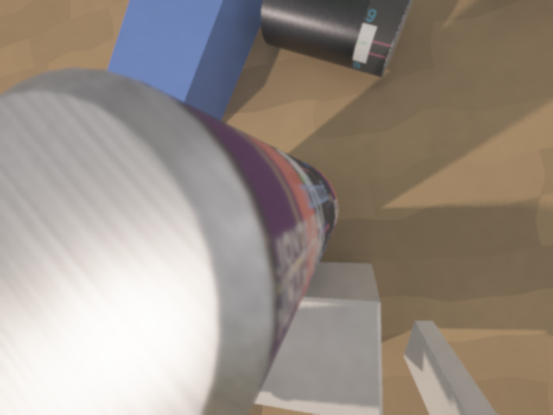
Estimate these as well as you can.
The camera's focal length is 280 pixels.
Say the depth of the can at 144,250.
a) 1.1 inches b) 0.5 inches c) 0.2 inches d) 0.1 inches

a) 1.1 inches

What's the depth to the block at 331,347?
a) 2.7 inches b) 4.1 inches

b) 4.1 inches

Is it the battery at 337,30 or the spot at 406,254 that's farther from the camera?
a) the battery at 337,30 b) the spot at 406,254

b) the spot at 406,254

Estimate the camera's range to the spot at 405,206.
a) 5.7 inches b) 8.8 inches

a) 5.7 inches

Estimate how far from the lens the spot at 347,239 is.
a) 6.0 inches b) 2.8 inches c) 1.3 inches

a) 6.0 inches

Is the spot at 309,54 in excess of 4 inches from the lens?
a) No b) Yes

b) Yes

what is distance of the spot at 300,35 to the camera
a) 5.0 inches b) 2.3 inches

a) 5.0 inches

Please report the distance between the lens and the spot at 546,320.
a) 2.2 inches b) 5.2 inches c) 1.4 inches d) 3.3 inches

b) 5.2 inches

